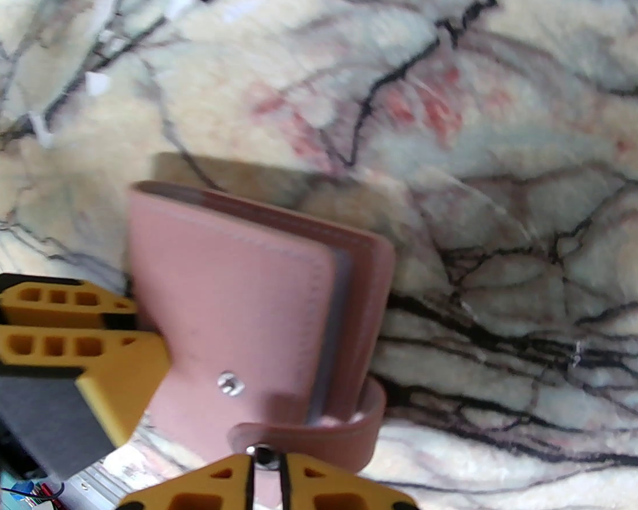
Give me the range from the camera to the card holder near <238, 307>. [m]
The depth is 0.099 m.
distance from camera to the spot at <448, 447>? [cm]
10.2 cm from the camera.
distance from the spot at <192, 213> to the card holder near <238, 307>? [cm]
Close to 2.7 cm.
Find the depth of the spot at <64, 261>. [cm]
It's roughly 16.3 cm from the lens.
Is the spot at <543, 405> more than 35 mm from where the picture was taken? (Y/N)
Y.
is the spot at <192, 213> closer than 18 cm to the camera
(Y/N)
Y.
